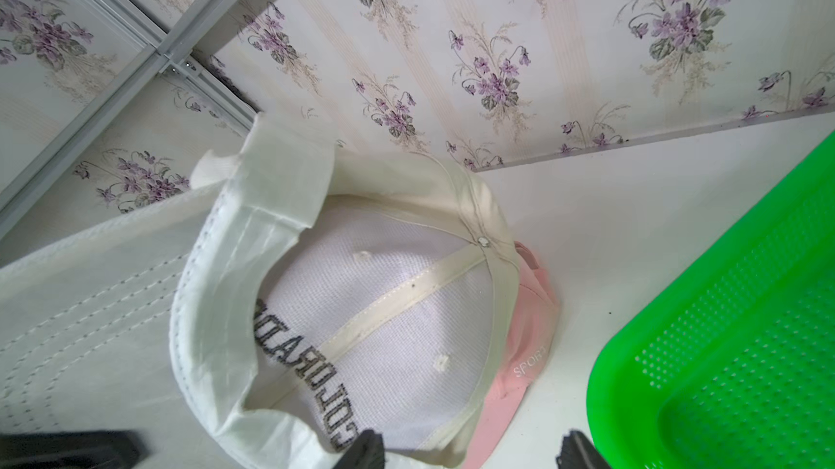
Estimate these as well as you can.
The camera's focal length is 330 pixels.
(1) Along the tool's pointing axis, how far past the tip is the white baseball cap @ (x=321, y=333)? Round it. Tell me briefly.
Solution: 6 centimetres in the pointing direction.
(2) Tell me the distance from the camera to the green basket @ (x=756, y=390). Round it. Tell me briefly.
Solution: 27 centimetres.
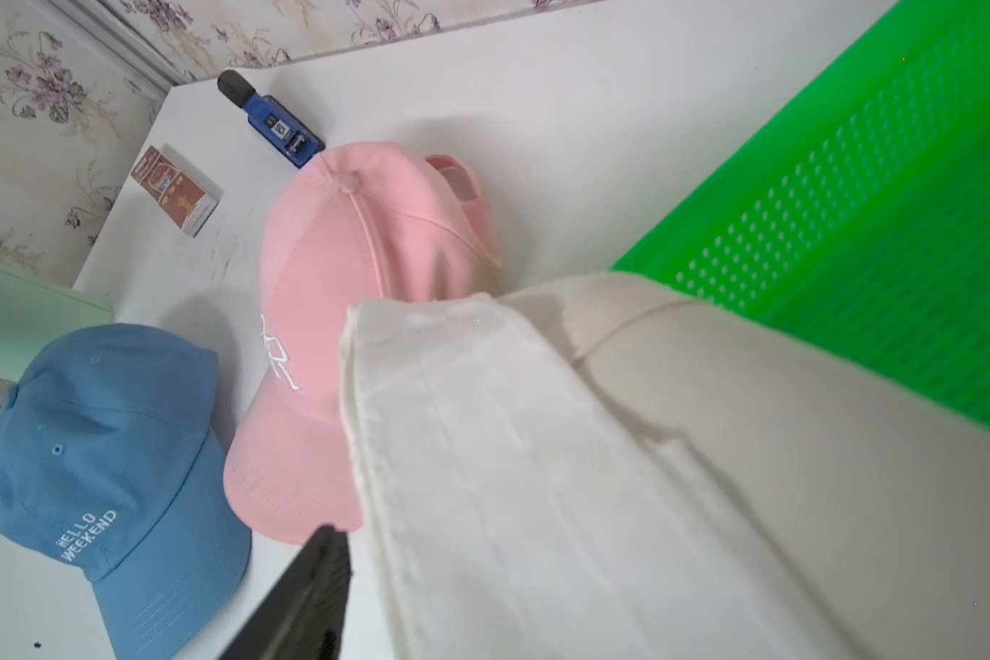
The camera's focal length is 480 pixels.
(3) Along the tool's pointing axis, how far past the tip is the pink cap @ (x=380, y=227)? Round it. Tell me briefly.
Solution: 22 centimetres in the pointing direction.
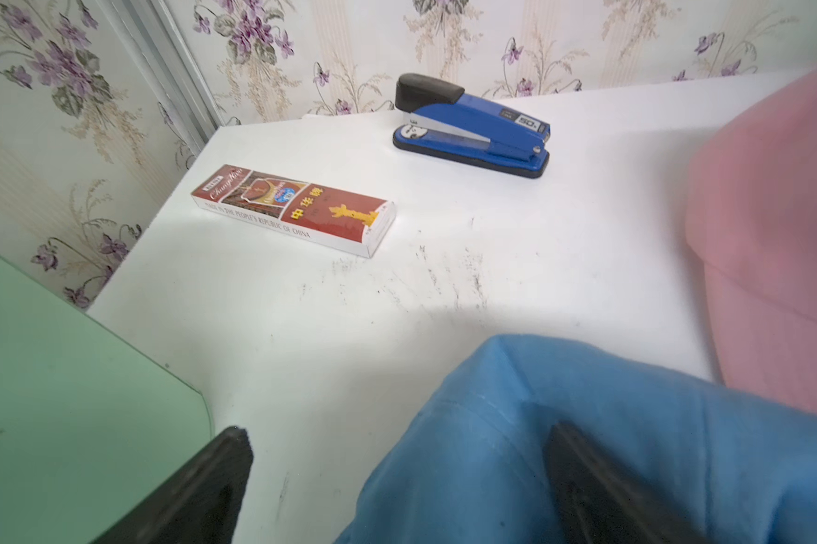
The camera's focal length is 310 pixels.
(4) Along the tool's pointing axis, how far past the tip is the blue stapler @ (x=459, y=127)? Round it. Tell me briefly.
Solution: 25 centimetres in the pointing direction.
